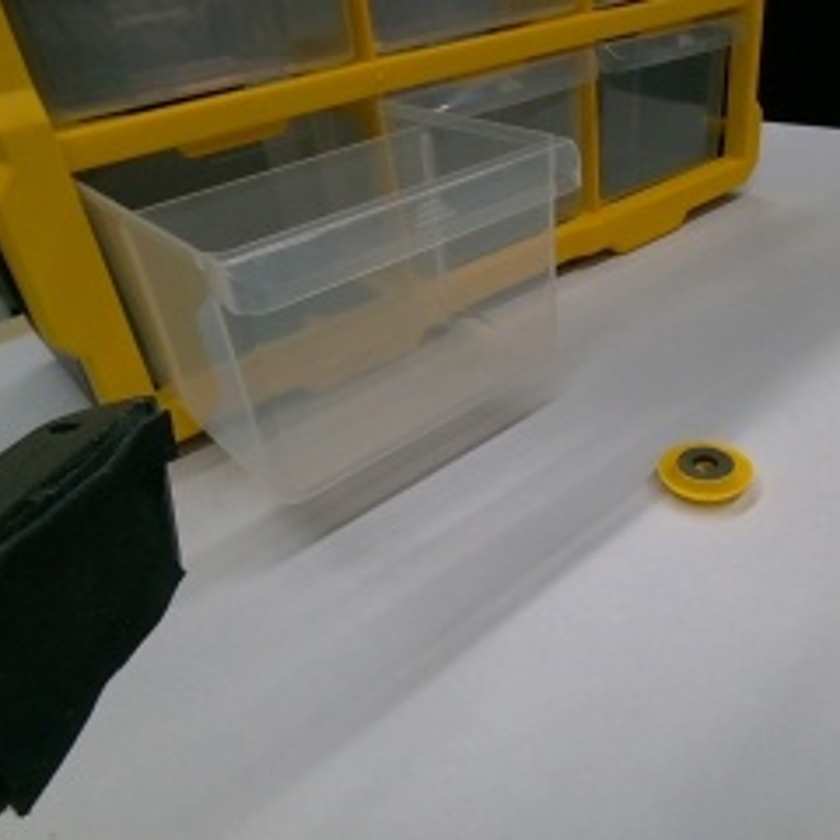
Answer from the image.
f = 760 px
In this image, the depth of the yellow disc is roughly 0.246 m.
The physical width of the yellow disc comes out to 0.030 m.
